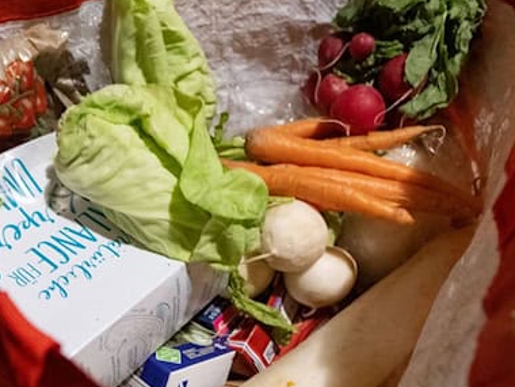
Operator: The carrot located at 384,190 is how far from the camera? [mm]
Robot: 478
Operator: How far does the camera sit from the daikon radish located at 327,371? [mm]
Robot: 442
